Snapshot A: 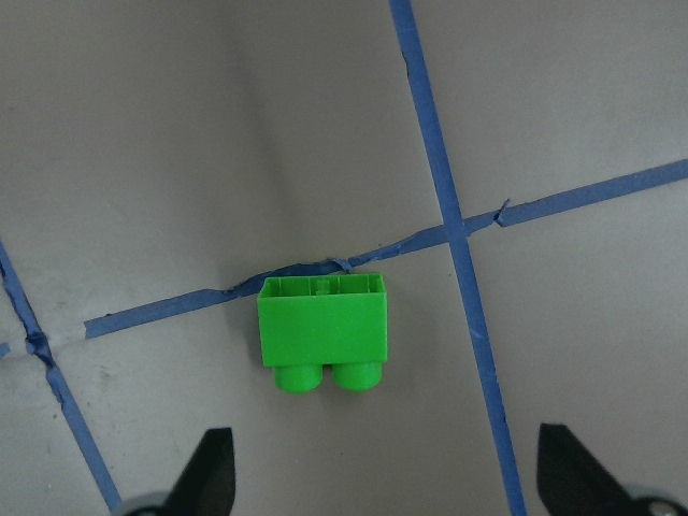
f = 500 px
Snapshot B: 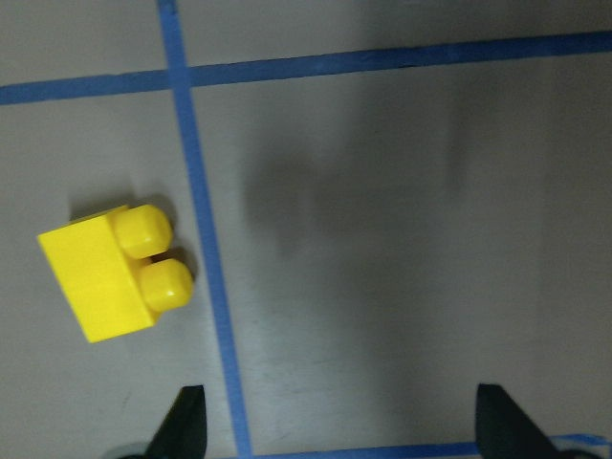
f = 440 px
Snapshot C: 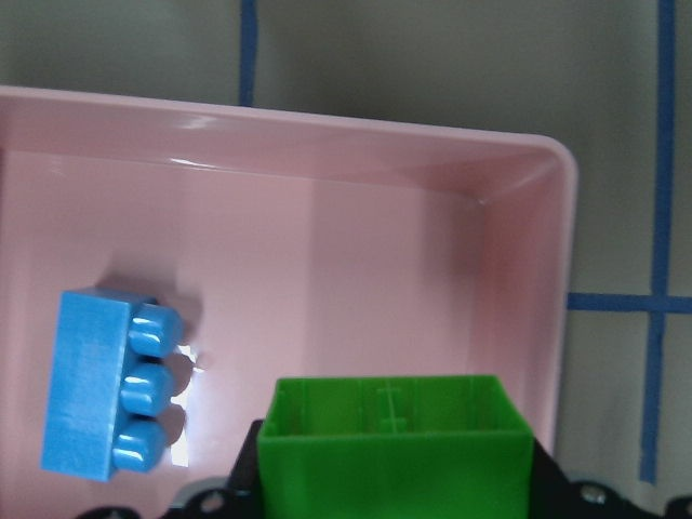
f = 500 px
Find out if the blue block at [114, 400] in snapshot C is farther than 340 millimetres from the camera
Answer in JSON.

{"result": false}

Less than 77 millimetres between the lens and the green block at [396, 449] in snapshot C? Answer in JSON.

{"result": false}

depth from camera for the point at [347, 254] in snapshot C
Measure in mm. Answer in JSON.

{"result_mm": 295}

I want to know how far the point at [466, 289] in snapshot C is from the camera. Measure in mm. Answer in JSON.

{"result_mm": 294}

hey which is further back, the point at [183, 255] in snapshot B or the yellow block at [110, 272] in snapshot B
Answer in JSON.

{"result": "point at [183, 255] in snapshot B"}

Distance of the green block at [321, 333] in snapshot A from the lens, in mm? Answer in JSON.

{"result_mm": 244}

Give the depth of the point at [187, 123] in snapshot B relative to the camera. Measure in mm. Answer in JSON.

{"result_mm": 225}

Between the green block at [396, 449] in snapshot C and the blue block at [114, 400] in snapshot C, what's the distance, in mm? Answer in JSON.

{"result_mm": 203}

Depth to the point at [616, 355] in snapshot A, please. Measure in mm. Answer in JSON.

{"result_mm": 284}

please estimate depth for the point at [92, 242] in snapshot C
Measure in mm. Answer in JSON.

{"result_mm": 297}

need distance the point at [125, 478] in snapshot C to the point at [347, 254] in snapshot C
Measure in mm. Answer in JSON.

{"result_mm": 190}

